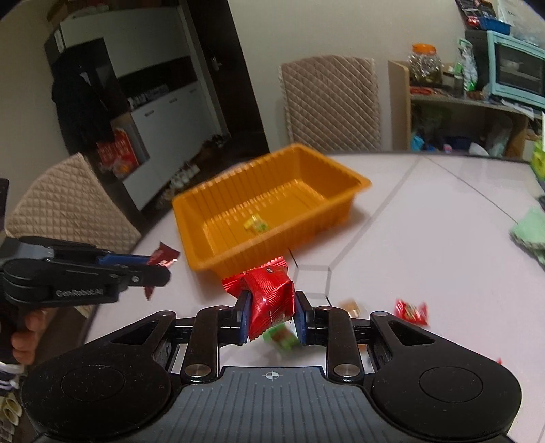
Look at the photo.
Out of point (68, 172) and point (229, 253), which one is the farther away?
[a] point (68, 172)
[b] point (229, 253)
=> [a]
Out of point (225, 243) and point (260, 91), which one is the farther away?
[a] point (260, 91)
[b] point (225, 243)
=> [a]
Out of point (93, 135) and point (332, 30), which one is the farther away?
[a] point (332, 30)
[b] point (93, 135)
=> [b]
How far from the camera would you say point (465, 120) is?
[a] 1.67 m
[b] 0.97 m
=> [b]
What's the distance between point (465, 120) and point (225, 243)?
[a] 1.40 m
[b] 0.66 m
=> [a]
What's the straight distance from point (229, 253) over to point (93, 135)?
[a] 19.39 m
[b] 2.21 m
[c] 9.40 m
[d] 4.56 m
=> [b]
